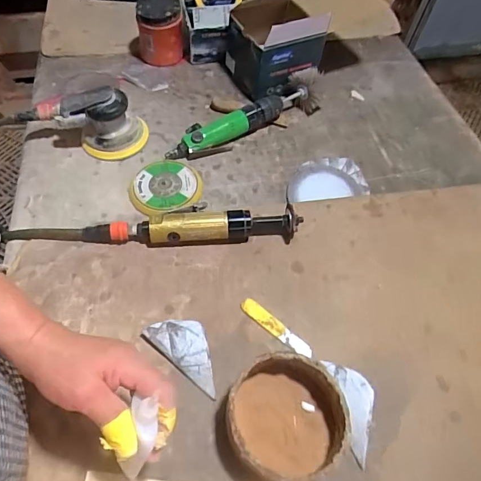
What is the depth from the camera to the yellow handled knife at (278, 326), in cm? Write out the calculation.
Opposite edges: (243, 301), (311, 357)
Physical size across the view ~ 11.2 cm
Apparent size = sqrt((311 - 243)**2 + (357 - 301)**2) = 88 px
Focal length ~ 410 px
Depth = focal length * physical size / apparent size = 410 * 11.2 / 88 = 52.2 cm
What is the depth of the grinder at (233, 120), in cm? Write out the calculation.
Opposite edges: (164, 155), (318, 97)
Physical size across the view ~ 28.7 cm
Apparent size = sqrt((318 - 164)**2 + (155 - 97)**2) = 165 px
Depth = focal length * physical size / apparent size = 410 * 28.7 / 165 = 71.3 cm
